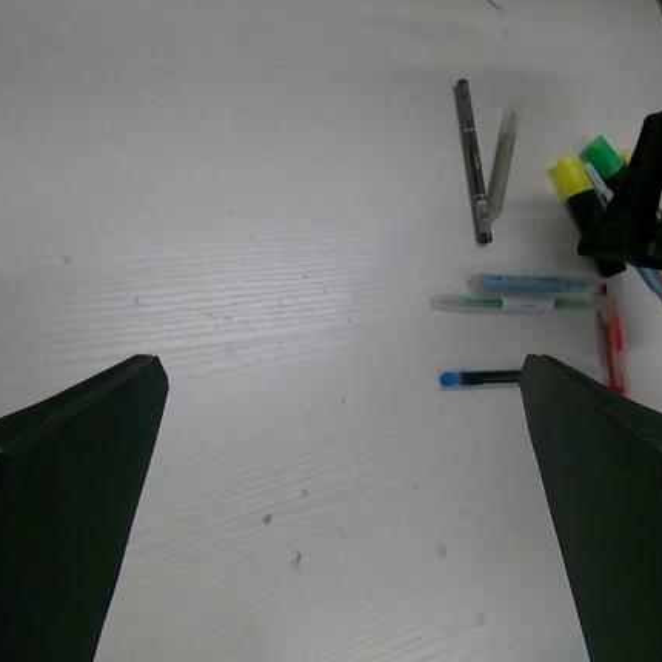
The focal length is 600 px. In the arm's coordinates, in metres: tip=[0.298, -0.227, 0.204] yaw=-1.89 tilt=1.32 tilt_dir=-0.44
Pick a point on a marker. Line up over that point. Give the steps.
Marker: pixel (464, 108)
Where the gripper would land: (197, 466)
Gap right in the picture ≈ 0.174 m
Gap up in the picture ≈ 0.282 m
Picture right, in the arm's axes = (cos(yaw), sin(yaw)) = (cos(-1.89), sin(-1.89)) = (-0.314, -0.949)
Picture up, in the arm's axes = (-sin(yaw), cos(yaw)) = (0.949, -0.314)
Move = gap right × picture right + gap up × picture up = 0.174 × (-0.314, -0.949) + 0.282 × (0.949, -0.314) = (0.213, -0.254) m
Target = tip + move = (0.298, -0.227) + (0.213, -0.254) = (0.511, -0.481) m
Distance to move = √(0.213² + (-0.254)²) = 0.331 m
Lined up before moving (within 0.02 m)? 0.331 ≥ 0.02, so no
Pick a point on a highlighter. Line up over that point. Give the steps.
Highlighter: pixel (570, 180)
Where the gripper would land: (197, 466)
Gap right in the picture ≈ 0.273 m
Gap up in the picture ≈ 0.241 m
Picture right, in the arm's axes = (cos(yaw), sin(yaw)) = (cos(-1.89), sin(-1.89)) = (-0.314, -0.949)
Picture up, in the arm's axes = (-sin(yaw), cos(yaw)) = (0.949, -0.314)
Move = gap right × picture right + gap up × picture up = 0.273 × (-0.314, -0.949) + 0.241 × (0.949, -0.314) = (0.143, -0.335) m
Target = tip + move = (0.298, -0.227) + (0.143, -0.335) = (0.441, -0.562) m
Distance to move = √(0.143² + (-0.335)²) = 0.364 m
Lined up before moving (within 0.02 m)? 0.364 ≥ 0.02, so no
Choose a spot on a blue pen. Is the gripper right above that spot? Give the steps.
Blue pen: pixel (481, 284)
Where the gripper would land: (197, 466)
Gap right in the picture ≈ 0.180 m
Gap up in the picture ≈ 0.133 m
Picture right, in the arm's axes = (cos(yaw), sin(yaw)) = (cos(-1.89), sin(-1.89)) = (-0.314, -0.949)
Picture up, in the arm's axes = (-sin(yaw), cos(yaw)) = (0.949, -0.314)
Move = gap right × picture right + gap up × picture up = 0.180 × (-0.314, -0.949) + 0.133 × (0.949, -0.314) = (0.070, -0.213) m
Target = tip + move = (0.298, -0.227) + (0.070, -0.213) = (0.368, -0.440) m
Distance to move = √(0.070² + (-0.213)²) = 0.224 m
Lined up (within 0.02 m)? 0.224 ≥ 0.02, so no
